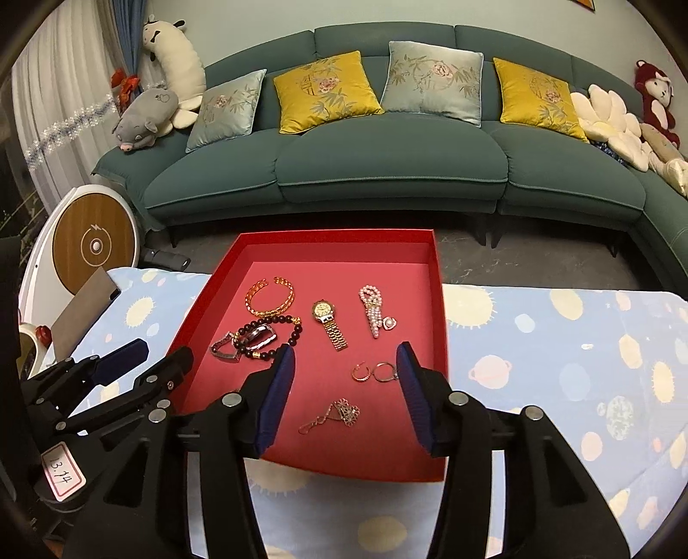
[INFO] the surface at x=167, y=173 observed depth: 89.6 centimeters
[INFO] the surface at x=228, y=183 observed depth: 79.2 centimeters
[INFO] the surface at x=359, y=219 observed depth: 108.9 centimeters
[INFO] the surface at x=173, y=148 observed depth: 102.0 centimeters
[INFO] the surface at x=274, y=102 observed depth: 101.5 centimeters
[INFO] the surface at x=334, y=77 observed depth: 86.6 centimeters
